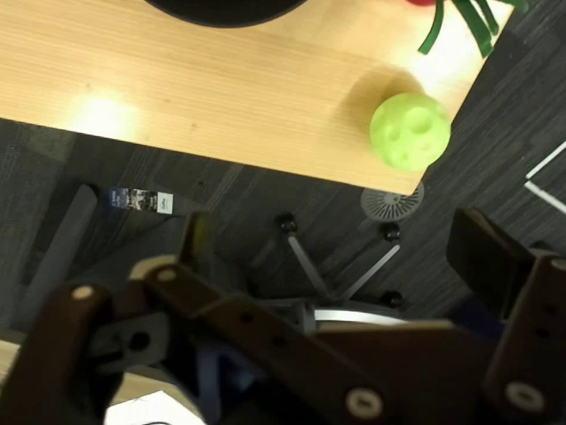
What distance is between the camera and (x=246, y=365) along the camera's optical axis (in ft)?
0.259

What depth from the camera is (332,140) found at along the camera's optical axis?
409 millimetres

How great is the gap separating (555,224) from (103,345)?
1943 mm

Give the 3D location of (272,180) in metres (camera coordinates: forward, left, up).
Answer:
(1.457, 0.038, 0.106)

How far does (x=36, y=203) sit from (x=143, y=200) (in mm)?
361

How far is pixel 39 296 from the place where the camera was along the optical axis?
1.002m

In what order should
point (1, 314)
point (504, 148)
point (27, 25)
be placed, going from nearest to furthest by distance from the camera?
point (27, 25) < point (504, 148) < point (1, 314)

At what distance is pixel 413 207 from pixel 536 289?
153.3 centimetres

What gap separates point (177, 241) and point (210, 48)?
1.086m

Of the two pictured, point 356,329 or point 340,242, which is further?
point 340,242

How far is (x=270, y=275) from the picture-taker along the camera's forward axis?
5.626 ft

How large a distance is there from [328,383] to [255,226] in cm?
149.8

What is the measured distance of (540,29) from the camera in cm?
125.3

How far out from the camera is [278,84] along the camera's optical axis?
0.372 metres

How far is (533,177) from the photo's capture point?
156.7cm

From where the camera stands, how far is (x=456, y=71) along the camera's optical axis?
0.377 meters

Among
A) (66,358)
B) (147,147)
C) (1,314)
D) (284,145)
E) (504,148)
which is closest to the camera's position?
(66,358)

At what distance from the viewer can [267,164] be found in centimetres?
42.0

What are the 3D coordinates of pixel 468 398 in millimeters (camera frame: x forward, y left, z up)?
(76, -32, -32)

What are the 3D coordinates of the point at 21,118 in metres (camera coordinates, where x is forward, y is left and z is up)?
(0.374, 0.230, 0.082)

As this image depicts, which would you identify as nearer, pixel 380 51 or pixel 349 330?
pixel 349 330

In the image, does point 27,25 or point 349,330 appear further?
point 27,25

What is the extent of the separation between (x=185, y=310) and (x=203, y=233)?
43 millimetres
